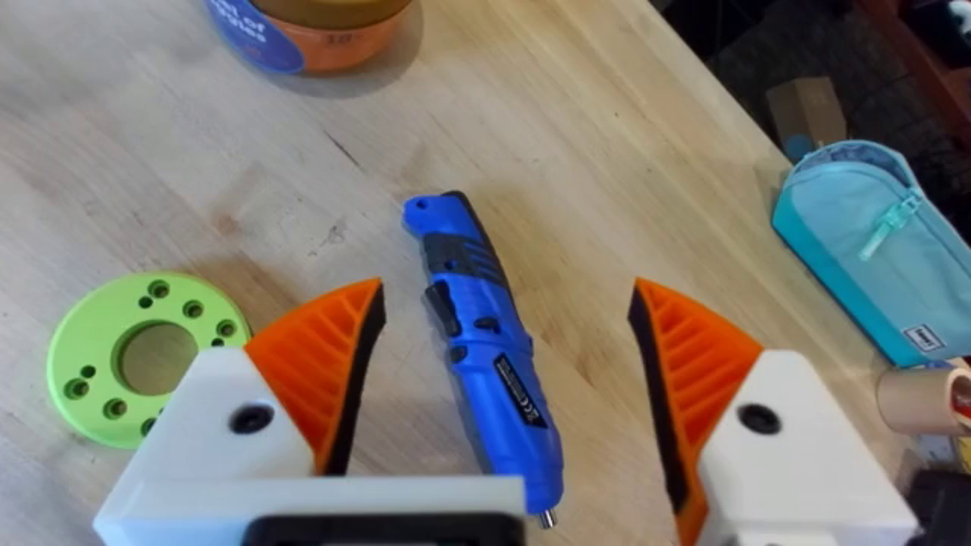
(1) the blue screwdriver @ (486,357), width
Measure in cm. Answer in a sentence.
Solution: Side to side, the width of the blue screwdriver @ (486,357) is about 5.4 cm.
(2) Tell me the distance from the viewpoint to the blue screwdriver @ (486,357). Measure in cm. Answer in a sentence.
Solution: The range from the camera to the blue screwdriver @ (486,357) is 32.9 cm.
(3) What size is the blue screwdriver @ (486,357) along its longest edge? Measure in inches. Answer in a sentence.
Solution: The longest measurement of the blue screwdriver @ (486,357) is around 8.0 in.
